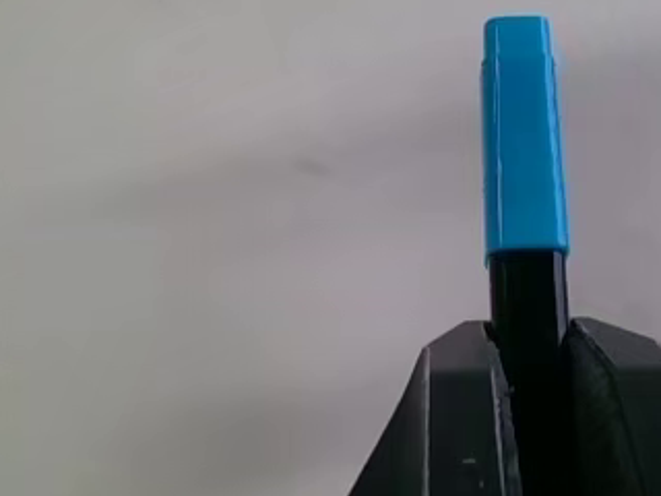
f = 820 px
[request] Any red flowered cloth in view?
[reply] Nope
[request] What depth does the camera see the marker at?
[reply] Around 89 millimeters
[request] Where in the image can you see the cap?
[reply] <523, 135>
